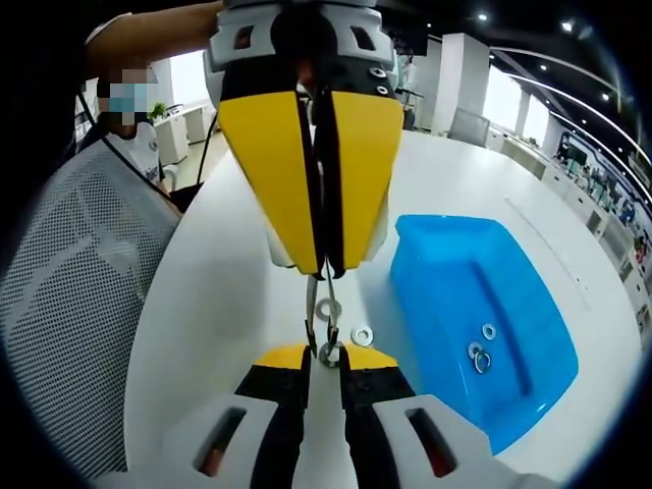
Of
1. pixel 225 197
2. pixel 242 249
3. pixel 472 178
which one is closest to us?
pixel 242 249

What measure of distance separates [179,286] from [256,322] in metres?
0.09

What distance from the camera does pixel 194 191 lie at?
710 mm

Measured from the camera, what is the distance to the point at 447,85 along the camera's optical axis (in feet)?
8.66

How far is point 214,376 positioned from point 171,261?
0.13 m

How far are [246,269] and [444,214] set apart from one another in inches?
9.88

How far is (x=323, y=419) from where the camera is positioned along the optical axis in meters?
0.10

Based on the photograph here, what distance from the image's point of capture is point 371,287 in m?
0.17

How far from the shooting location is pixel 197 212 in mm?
241

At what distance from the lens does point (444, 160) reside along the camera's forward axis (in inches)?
17.30

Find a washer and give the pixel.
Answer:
(328, 352)

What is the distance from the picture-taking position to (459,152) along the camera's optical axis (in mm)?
538

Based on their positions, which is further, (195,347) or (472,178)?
(472,178)

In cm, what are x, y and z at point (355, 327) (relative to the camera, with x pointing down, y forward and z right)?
(5.5, 14.5, 1.9)

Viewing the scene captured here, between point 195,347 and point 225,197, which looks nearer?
point 195,347

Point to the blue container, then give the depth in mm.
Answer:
(448, 265), 184 mm

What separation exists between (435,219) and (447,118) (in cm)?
428.4

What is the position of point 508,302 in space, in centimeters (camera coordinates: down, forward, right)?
(4.8, 13.9, 16.2)

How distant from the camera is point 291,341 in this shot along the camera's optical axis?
135 mm
